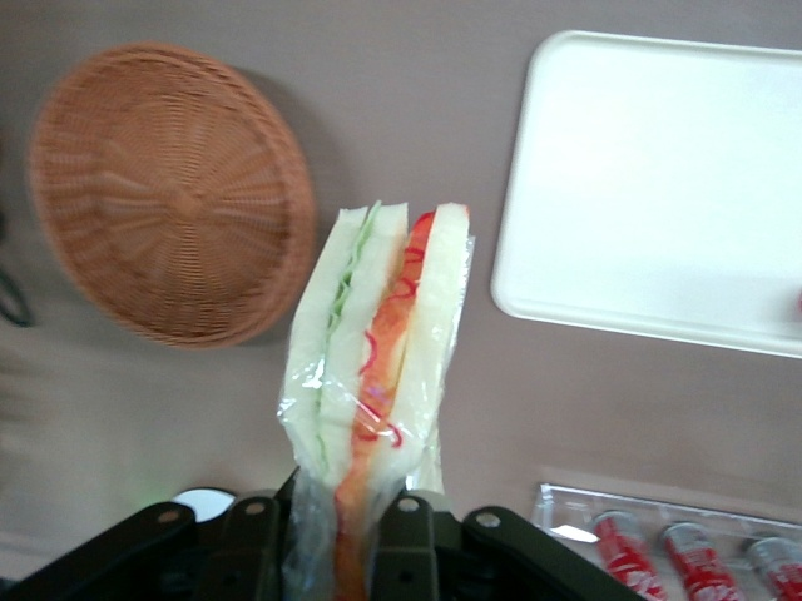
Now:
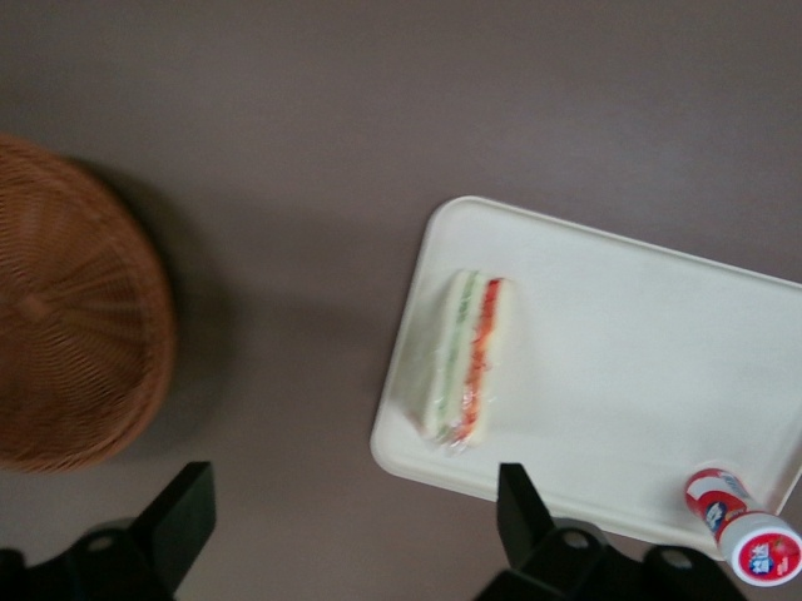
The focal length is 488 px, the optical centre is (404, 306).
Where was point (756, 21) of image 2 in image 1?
out of view
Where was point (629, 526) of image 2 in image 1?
[743, 343]
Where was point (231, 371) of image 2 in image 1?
hidden
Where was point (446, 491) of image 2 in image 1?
[563, 332]
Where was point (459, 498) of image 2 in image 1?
[575, 337]
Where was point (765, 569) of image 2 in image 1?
out of view
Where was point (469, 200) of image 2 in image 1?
[566, 41]
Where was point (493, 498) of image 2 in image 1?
[608, 332]
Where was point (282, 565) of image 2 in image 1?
hidden
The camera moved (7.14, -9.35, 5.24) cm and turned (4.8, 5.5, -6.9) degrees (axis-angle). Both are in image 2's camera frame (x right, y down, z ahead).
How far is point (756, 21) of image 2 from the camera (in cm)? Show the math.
Match in image 1: out of view, so can't triangulate
Depth ≈ 35.8 cm
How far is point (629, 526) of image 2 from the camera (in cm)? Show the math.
Match in image 1: (743, 343)
Lens distortion: small
Corrected for the turn = (743, 343) rotated by (-4.8, -5.5, 6.9) degrees = (673, 417)
Parallax in y = 417 - 526 = -109 px
Pixels from centre = 417 - 306 = 111 px
Depth = (focal length × move down - pixels from centre × move ahead) / parallax = (488 × (-9.35) - 111 × 5.24) / (-109) = (-4562.8 - 581.64) / (-109) = -5144.44 / (-109) = 47.2 cm
